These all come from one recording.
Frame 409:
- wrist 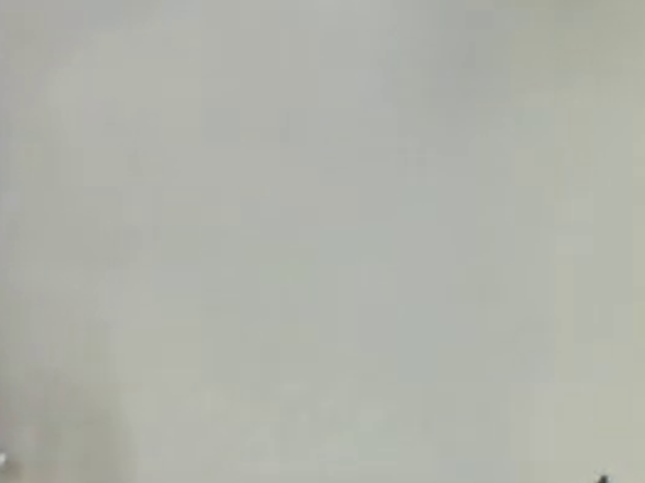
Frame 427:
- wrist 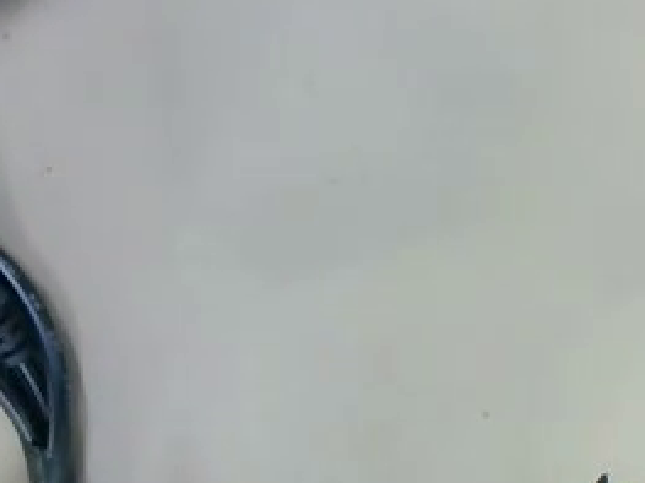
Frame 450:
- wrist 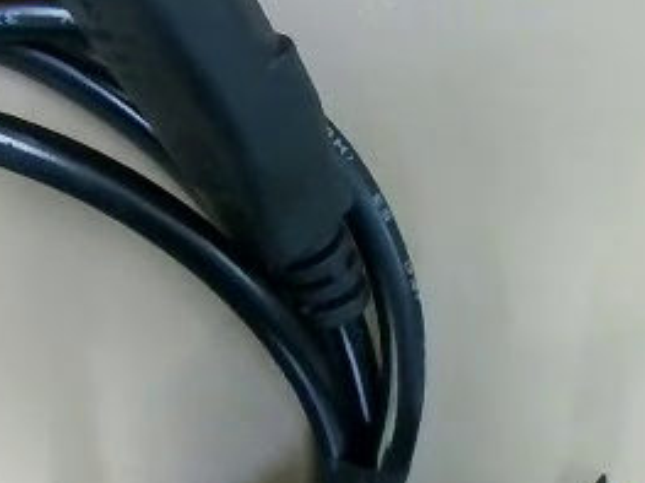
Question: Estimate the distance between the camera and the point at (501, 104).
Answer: 13.2 cm

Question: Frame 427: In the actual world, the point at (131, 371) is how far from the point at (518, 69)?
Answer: 13.2 cm

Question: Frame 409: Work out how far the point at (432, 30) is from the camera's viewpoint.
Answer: 31.4 cm

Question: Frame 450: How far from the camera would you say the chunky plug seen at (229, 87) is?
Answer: 9.5 cm

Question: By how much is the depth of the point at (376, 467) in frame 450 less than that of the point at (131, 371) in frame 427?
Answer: 11.0 cm

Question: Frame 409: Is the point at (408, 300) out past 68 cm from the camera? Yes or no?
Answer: no

